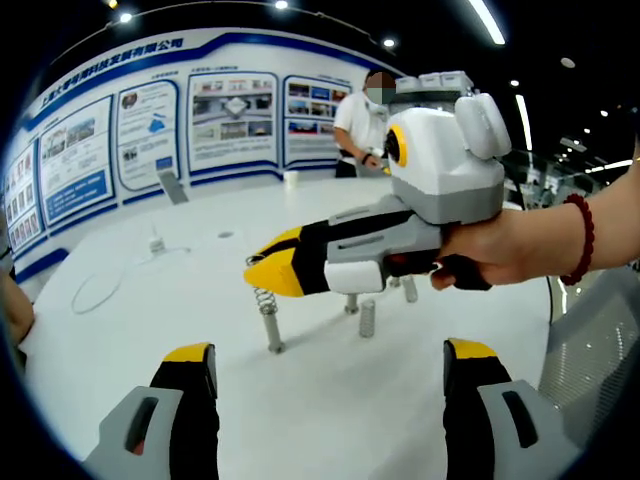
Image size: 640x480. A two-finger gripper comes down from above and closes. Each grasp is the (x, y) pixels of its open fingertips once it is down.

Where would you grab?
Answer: [[258, 322], [294, 327]]

